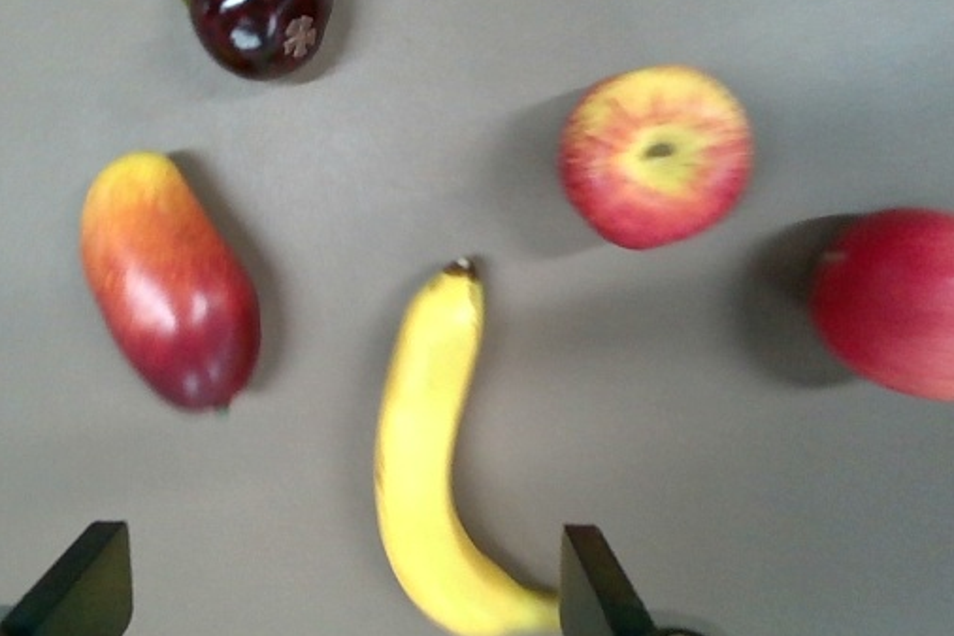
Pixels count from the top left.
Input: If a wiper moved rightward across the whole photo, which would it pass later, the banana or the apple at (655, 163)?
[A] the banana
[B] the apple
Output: [B]
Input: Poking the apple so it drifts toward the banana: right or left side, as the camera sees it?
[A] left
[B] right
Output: [B]
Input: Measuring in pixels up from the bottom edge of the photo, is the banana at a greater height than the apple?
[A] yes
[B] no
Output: [B]
